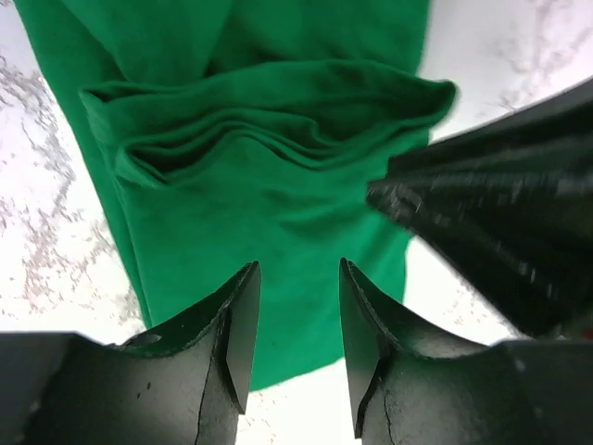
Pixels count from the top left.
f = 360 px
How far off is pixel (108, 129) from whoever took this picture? 0.128 metres
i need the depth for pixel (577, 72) 0.227 metres
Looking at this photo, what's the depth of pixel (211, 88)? 0.135 metres
